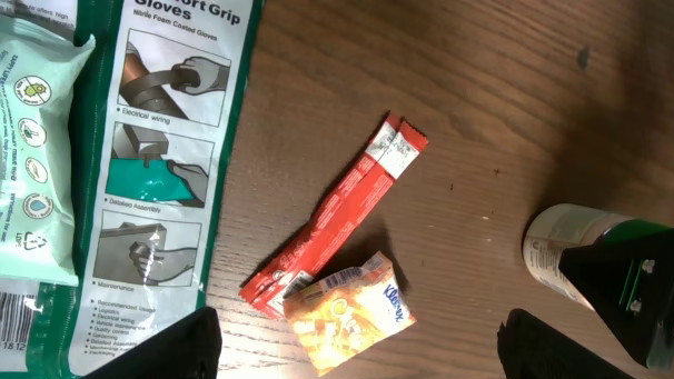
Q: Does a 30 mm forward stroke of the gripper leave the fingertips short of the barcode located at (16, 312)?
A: Yes
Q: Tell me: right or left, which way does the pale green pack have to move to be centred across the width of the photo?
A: Right
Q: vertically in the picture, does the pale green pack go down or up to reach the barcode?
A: Down
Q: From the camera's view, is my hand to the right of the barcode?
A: Yes
